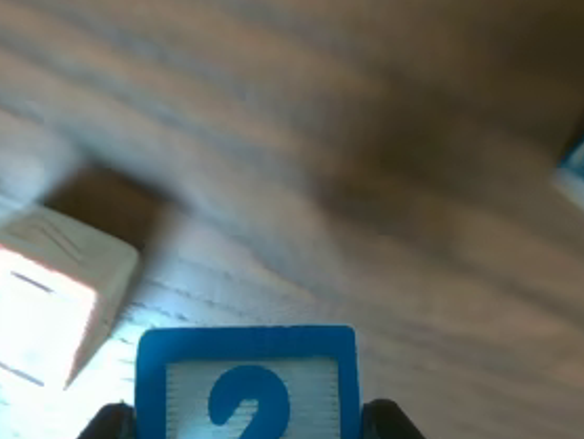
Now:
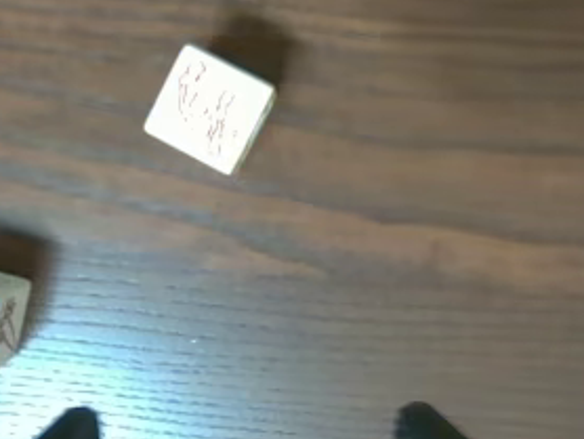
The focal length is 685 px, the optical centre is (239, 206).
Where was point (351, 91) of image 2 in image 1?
out of view
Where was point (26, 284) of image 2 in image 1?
hidden
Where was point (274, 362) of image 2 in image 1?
out of view
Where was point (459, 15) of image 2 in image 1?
out of view
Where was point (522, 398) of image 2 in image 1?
out of view
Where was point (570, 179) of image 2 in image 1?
out of view
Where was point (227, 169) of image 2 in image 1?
out of view
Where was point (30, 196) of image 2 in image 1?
[310, 218]
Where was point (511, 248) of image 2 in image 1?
out of view
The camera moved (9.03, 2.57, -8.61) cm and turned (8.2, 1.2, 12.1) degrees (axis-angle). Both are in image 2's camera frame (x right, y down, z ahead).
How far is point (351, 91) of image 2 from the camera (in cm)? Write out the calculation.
Same point in image 1: out of view, so can't triangulate
Depth ≈ 23.0 cm
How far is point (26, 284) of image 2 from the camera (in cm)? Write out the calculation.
Same point in image 1: hidden, so can't triangulate
Depth ≈ 24.2 cm
